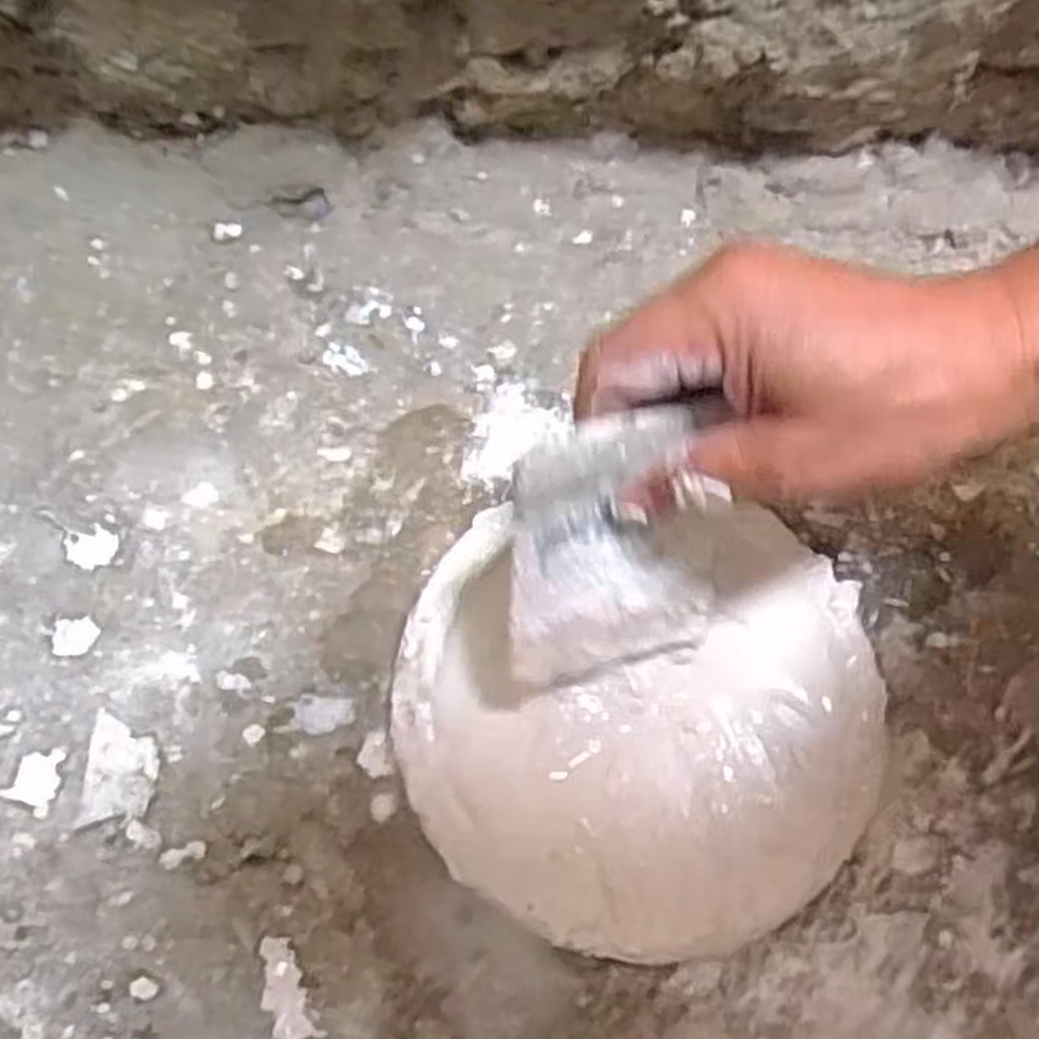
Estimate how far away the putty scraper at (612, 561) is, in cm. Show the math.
Edge pixels: (617, 412), (617, 664)
Real span ~ 8.2 cm
Apparent span = 664 - 412 = 252 px
Focal length ~ 1030 px
Distance from the camera = focal length * real span / apparent span = 1030 * 8.2 / 252 = 33.5 cm
